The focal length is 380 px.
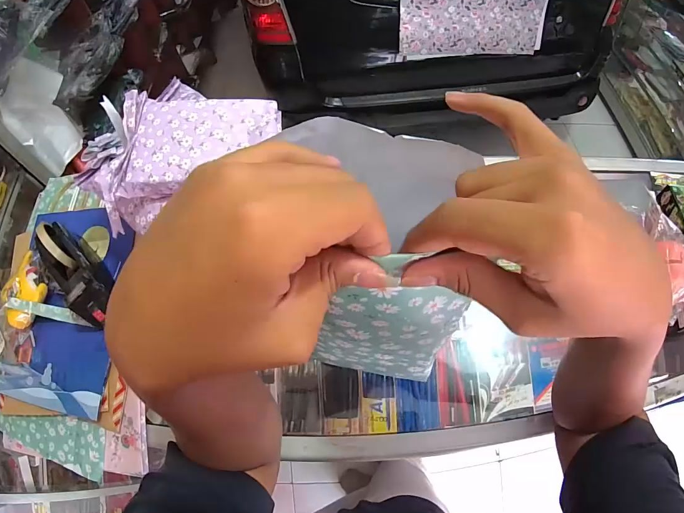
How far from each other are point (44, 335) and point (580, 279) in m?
0.648

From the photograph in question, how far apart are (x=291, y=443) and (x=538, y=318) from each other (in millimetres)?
326

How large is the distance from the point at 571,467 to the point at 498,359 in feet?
0.980

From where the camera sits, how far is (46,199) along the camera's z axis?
573 mm

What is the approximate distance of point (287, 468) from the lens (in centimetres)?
127.4

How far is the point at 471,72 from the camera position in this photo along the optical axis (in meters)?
1.603

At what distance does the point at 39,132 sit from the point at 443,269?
3.399 feet

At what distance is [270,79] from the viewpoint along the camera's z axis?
4.038 ft

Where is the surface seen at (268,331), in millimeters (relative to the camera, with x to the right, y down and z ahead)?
(-28, 28, 140)

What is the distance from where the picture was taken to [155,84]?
1481mm

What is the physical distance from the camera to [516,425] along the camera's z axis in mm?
363

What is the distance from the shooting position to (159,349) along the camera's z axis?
137 mm

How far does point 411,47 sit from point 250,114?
36.21 inches

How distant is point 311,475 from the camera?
49.79 inches

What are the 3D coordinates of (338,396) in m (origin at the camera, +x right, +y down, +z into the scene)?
(-0.006, 0.224, 0.588)

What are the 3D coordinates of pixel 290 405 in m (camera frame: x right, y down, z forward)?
(-0.086, 0.248, 0.602)

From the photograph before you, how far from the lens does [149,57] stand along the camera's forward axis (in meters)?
1.385
